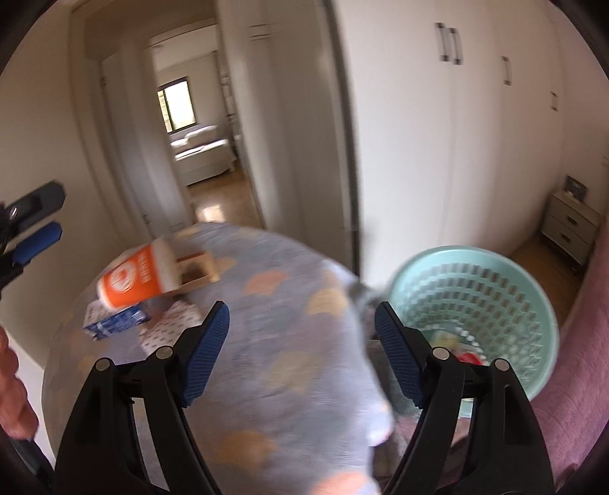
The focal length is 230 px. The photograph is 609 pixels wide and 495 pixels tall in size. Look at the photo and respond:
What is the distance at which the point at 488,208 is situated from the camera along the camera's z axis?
75.7 centimetres

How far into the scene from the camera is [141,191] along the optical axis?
1.841 metres

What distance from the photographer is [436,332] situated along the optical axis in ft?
1.220

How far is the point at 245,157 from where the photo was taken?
966mm

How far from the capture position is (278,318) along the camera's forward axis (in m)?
0.253

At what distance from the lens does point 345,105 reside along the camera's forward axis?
416 millimetres

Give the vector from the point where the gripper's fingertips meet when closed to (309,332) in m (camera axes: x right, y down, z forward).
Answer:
(0.004, 0.051, 0.104)

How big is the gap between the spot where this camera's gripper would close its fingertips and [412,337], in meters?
0.063

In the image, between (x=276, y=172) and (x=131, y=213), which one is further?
(x=131, y=213)

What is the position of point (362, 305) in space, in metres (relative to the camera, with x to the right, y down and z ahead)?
(0.083, 0.081, 0.320)

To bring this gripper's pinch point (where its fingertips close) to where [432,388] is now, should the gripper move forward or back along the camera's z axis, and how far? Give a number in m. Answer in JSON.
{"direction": "back", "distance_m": 0.072}

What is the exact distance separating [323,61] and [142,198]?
2209 millimetres

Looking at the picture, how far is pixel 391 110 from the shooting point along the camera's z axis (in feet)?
1.392

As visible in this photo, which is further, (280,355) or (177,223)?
(177,223)

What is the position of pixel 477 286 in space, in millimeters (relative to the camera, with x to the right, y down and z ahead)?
(296, 66, 318)

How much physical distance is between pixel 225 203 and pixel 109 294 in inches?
98.30

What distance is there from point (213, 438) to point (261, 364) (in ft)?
0.306

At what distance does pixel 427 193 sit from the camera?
1.943 feet

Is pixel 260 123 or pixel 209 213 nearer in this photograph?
pixel 260 123

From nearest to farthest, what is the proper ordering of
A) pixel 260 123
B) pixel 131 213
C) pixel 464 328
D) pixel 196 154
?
pixel 464 328
pixel 260 123
pixel 131 213
pixel 196 154

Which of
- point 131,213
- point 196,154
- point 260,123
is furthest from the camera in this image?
point 196,154

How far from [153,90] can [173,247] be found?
87.96 inches

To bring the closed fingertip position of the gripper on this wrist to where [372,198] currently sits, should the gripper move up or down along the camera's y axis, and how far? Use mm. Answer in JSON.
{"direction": "up", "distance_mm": 153}

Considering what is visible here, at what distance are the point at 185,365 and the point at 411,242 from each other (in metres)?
0.714

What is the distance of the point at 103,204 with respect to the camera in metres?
0.818

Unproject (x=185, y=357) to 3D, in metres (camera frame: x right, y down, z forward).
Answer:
(-0.043, 0.040, 0.071)

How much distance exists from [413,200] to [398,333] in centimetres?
58.4
